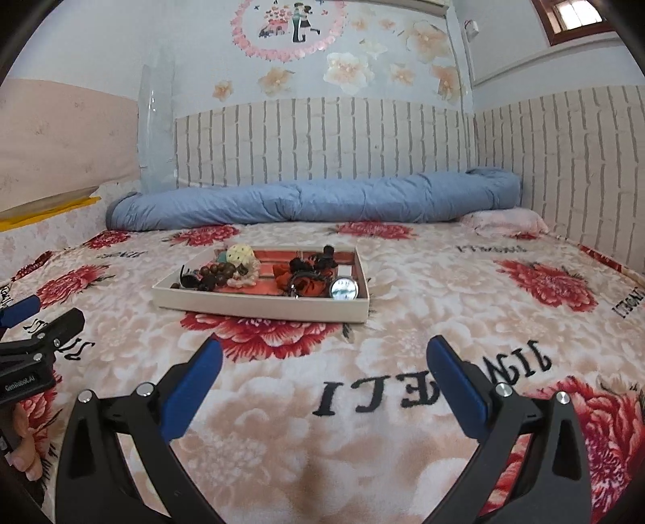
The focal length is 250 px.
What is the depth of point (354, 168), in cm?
128.9
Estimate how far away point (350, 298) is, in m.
0.344
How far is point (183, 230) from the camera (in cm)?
90.1
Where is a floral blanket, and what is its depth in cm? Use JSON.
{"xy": [319, 423], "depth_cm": 17.3}
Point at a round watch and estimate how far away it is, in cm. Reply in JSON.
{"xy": [343, 288], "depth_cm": 35.3}
